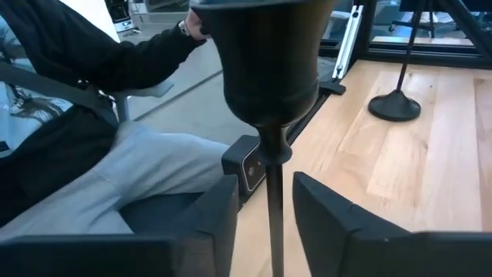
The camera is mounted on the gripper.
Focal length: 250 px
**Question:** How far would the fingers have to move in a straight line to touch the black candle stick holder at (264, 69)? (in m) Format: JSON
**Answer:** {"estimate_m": 0.057}

